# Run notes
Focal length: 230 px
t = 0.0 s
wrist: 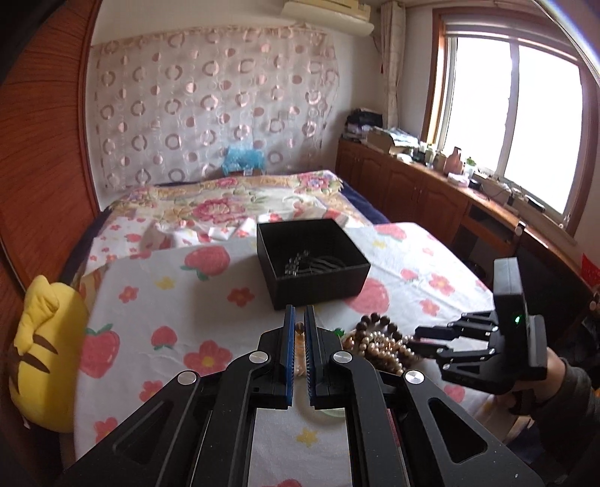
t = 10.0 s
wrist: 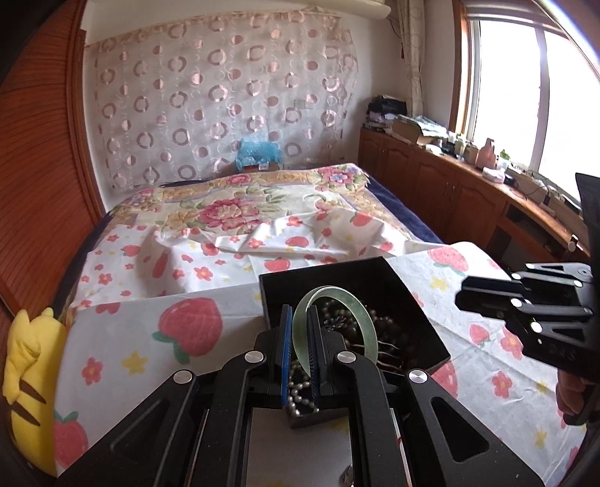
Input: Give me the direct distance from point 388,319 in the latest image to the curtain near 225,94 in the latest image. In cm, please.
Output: 192.7 centimetres
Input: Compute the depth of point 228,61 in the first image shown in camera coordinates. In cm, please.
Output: 136.0 centimetres
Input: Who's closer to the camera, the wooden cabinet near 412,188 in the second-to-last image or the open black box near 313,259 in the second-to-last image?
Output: the open black box
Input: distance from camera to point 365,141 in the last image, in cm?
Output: 192.6 centimetres
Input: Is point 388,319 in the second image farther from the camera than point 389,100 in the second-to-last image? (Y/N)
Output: N
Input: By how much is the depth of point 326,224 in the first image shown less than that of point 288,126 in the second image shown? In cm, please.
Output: 137.8 centimetres
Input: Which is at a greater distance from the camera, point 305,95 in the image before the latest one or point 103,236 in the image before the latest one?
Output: point 305,95 in the image before the latest one
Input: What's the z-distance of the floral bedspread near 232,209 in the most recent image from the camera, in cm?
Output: 98.6 centimetres
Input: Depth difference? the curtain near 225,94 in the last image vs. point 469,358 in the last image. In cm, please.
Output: 124.0 centimetres
